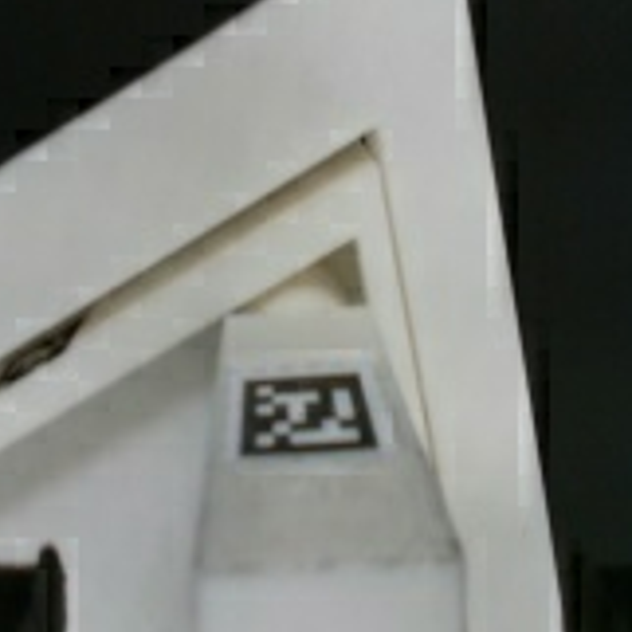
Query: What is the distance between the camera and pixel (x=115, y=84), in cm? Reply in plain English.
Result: The range from the camera to pixel (x=115, y=84) is 14.5 cm.
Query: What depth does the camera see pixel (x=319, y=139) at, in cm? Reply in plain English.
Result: The camera is separated from pixel (x=319, y=139) by 12.2 cm.
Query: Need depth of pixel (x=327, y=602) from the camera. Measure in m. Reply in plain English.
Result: The estimated depth of pixel (x=327, y=602) from the camera is 0.072 m.
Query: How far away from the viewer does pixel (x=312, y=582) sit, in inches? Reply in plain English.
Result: Looking through the camera, pixel (x=312, y=582) is about 2.8 in away.
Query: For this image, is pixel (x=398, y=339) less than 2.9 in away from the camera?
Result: No.
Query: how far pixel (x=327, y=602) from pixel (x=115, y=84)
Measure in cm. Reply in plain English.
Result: Measured in 3D, the distance from pixel (x=327, y=602) to pixel (x=115, y=84) is 10.1 cm.
